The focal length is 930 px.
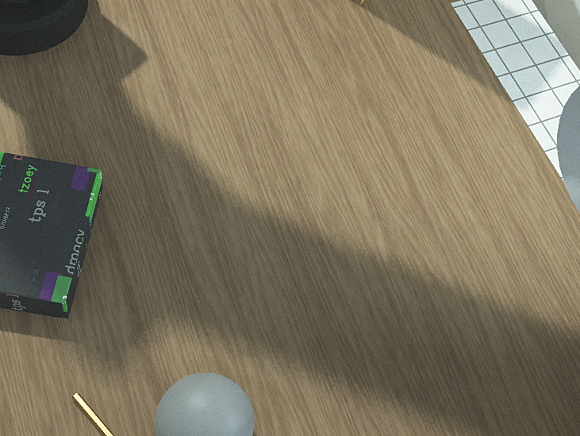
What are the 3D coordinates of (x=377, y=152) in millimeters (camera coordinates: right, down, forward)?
(65, -49, 696)

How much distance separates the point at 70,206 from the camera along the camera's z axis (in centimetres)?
61.2

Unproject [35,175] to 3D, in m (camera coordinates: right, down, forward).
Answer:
(-0.169, -0.028, 0.620)

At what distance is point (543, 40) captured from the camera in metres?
0.77

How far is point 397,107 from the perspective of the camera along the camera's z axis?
71.8cm

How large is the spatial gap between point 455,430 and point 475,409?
0.02 m

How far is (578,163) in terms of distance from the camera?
0.38 m

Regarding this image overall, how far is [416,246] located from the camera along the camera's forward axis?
66.1cm

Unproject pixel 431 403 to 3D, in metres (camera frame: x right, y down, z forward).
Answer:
(0.092, 0.121, 0.607)

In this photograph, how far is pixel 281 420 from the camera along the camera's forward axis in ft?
1.93

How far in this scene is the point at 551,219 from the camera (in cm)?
68.7

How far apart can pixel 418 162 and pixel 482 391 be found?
0.587ft

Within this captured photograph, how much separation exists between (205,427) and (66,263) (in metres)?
0.15

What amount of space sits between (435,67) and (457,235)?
0.495 feet

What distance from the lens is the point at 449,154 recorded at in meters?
0.70

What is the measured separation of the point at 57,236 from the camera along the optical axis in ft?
1.97
